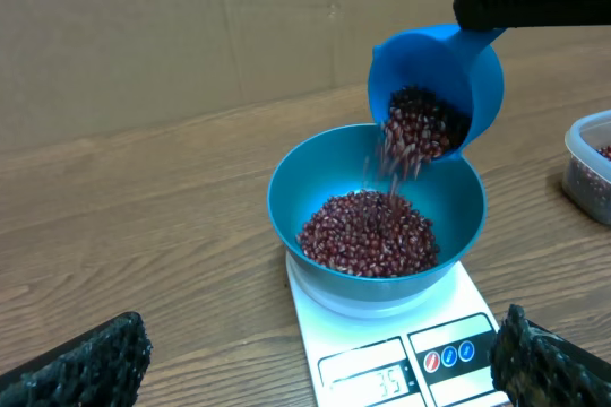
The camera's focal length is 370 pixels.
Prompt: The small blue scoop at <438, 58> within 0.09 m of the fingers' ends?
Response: No.

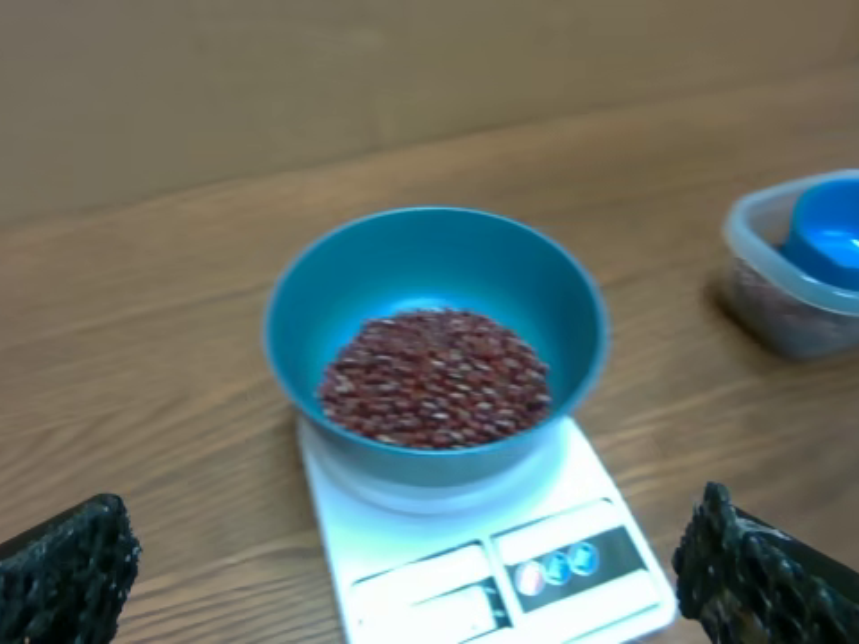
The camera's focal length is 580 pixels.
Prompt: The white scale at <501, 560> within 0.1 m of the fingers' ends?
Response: No.

